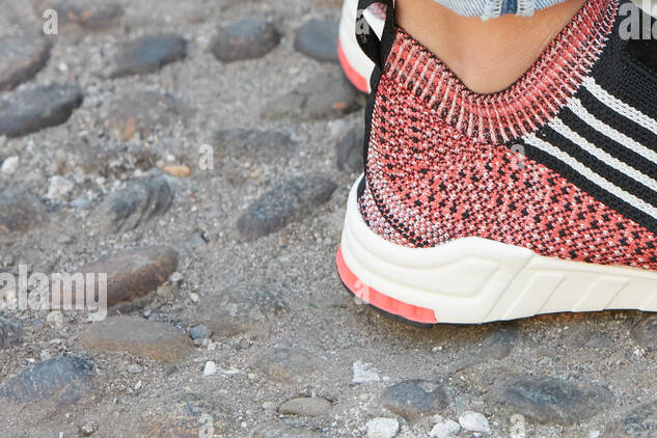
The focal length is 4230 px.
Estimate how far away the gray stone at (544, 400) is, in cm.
155.1
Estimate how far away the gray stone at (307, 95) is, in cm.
169.5
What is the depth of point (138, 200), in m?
1.646
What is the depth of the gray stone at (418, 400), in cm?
155.2
